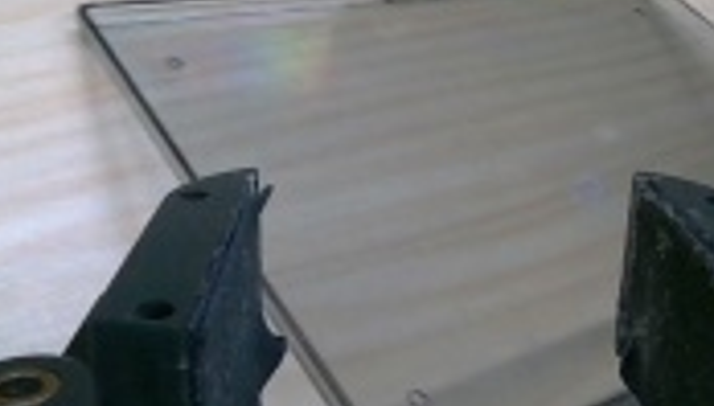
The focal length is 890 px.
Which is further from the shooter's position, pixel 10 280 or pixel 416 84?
pixel 416 84

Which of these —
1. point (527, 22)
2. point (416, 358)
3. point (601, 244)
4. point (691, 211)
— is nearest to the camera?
point (691, 211)

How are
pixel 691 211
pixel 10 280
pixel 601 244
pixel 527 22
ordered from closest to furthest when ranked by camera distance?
pixel 691 211
pixel 10 280
pixel 601 244
pixel 527 22

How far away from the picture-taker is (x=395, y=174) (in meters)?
0.205

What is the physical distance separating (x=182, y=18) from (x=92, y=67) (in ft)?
0.085

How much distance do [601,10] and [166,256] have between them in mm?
227

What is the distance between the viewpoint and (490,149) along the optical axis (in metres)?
0.222

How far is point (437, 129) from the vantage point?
0.218 meters

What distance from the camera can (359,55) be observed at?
0.718ft

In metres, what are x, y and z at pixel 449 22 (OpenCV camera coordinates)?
(0.025, -0.048, 0.239)

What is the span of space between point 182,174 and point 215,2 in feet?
0.168

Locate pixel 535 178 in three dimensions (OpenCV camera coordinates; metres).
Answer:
(0.045, -0.006, 0.223)

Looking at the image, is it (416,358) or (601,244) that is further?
(601,244)

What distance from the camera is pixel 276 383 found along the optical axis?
167 millimetres

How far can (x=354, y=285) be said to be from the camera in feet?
0.608

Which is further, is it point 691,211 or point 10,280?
point 10,280

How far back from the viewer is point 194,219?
3.17 inches

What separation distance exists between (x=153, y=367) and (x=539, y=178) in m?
0.174

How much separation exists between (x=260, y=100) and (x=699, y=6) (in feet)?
0.575

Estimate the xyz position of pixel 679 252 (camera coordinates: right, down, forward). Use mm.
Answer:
(29, 4, 78)

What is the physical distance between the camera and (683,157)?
0.253 meters

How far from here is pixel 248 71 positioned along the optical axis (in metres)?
0.201

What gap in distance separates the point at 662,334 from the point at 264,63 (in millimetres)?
140
